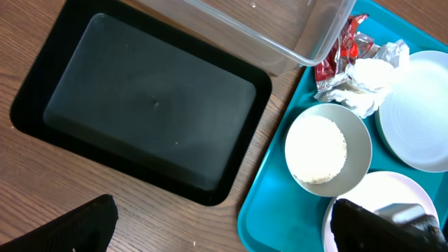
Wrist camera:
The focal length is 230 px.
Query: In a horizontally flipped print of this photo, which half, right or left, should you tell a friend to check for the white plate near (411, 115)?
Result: left
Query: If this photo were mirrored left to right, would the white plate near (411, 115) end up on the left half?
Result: yes
